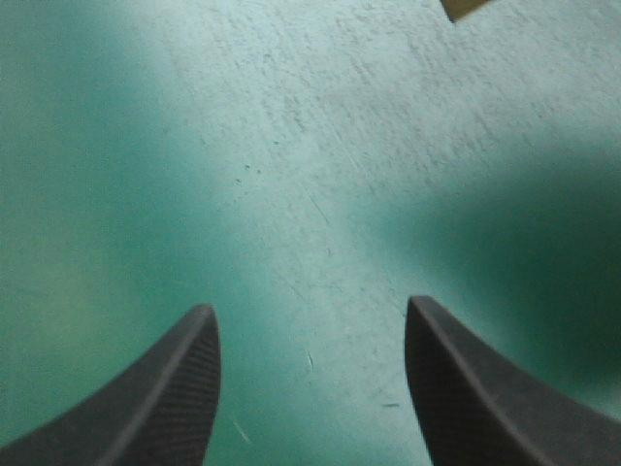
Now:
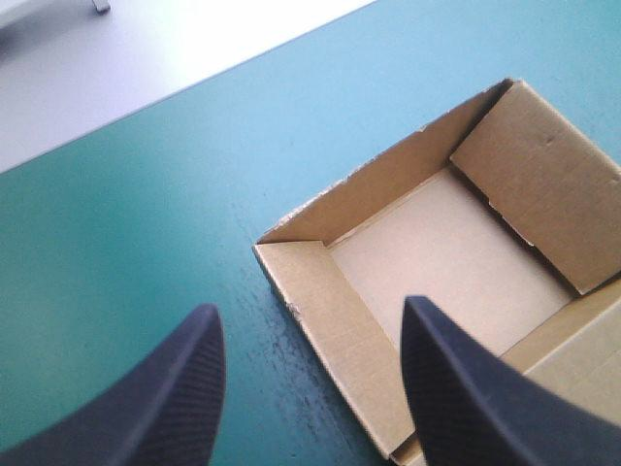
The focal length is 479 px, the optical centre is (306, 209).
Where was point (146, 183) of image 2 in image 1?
out of view
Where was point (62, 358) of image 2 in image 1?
[46, 68]
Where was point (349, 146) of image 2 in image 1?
out of view
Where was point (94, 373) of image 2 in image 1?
[77, 80]
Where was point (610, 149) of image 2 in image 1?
out of view
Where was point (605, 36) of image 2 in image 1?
out of view
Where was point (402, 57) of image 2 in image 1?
out of view
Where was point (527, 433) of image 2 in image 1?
on the gripper
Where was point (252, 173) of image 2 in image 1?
out of view
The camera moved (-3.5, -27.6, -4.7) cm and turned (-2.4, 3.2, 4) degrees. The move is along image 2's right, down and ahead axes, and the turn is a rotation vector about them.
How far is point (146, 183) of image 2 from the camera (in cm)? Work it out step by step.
Same point in image 1: out of view, so can't triangulate
Depth: about 54.9 cm
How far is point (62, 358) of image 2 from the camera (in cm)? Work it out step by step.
Same point in image 1: (46, 68)
Lens distortion: small
Without the rotation = (46, 68) rotated by (2.4, -3.2, -4) degrees = (-4, 61)
Shift in y = 61 - 358 = -297 px
Pixels from centre = 61 - 209 = -148 px
Depth = (focal length * move down - pixels from centre * move ahead) / shift = (479 * (-27.6) - (-148) * (-4.7)) / (-297) = (-13220.4 - 695.6) / (-297) = -13916 / (-297) = 46.9 cm
